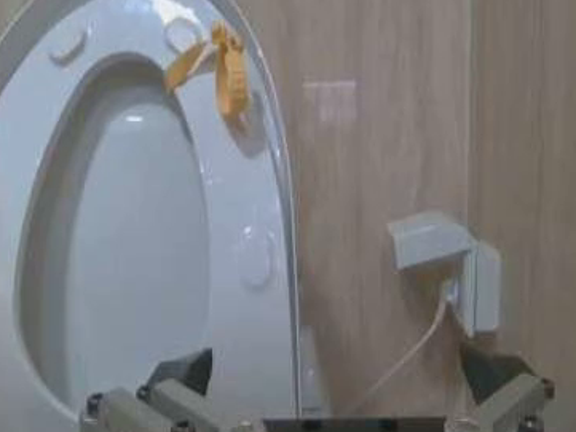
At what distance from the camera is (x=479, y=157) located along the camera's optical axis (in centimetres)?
82.6

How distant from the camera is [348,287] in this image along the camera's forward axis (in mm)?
903

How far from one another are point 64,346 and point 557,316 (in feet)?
1.863

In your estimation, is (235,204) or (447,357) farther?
(447,357)

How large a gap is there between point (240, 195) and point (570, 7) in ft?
1.293

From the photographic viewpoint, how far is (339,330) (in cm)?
90.8

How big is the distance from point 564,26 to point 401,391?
0.537 meters

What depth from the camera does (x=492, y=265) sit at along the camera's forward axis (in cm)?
74.9

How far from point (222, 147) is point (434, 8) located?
0.483 meters

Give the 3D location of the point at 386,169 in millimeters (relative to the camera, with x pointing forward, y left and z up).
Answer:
(883, -171, 61)

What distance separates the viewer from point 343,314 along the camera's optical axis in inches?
35.69

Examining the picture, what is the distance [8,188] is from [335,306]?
531 millimetres

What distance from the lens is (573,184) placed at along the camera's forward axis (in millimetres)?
541

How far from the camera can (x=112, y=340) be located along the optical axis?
611 millimetres

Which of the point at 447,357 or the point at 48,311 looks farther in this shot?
the point at 447,357

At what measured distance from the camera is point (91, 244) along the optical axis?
0.612 metres

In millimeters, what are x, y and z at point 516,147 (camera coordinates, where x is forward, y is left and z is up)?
(686, -313, 71)

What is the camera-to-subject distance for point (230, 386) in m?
0.537

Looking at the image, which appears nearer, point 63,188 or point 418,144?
point 63,188

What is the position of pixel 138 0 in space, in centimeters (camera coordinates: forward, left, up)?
(60.4, 17.4, 18.8)

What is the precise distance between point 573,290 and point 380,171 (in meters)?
0.391
